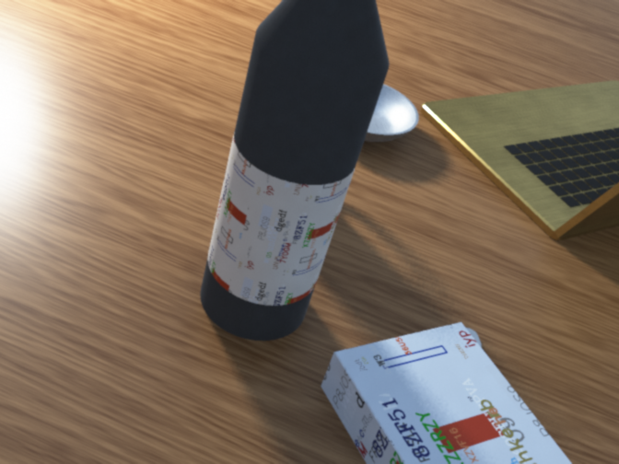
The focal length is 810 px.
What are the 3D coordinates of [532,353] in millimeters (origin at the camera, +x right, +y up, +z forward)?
(190, -104, 696)

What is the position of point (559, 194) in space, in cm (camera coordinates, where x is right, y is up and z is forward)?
(26.7, 4.0, 87.7)

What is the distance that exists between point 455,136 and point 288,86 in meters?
0.466

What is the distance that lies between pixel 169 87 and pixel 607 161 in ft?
1.683

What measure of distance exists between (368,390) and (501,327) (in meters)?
0.195

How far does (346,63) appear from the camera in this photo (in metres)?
0.487

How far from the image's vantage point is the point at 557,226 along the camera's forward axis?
83.2 centimetres

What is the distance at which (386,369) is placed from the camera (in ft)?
1.920

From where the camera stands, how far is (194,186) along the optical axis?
0.760m

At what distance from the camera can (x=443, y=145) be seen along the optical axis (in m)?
0.925

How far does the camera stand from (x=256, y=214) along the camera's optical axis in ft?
1.827

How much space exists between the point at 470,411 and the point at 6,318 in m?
0.341

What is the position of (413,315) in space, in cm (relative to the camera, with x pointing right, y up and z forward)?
(8.8, -7.1, 69.7)

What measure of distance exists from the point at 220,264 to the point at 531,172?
0.439 metres

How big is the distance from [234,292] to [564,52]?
80.7cm

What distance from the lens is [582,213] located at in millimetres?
793

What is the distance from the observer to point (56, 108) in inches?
31.61

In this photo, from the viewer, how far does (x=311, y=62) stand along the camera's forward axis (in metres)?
0.484
